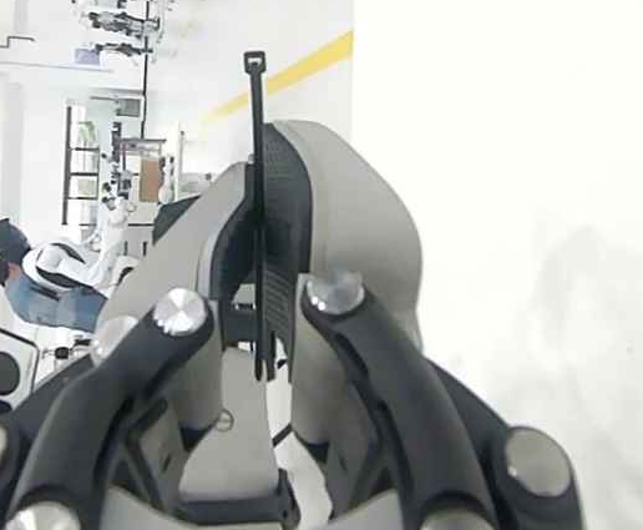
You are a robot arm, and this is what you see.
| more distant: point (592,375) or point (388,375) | Point (592,375). |
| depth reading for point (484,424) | 84 mm. |
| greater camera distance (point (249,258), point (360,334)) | Point (249,258). |
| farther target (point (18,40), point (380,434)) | Point (18,40). |
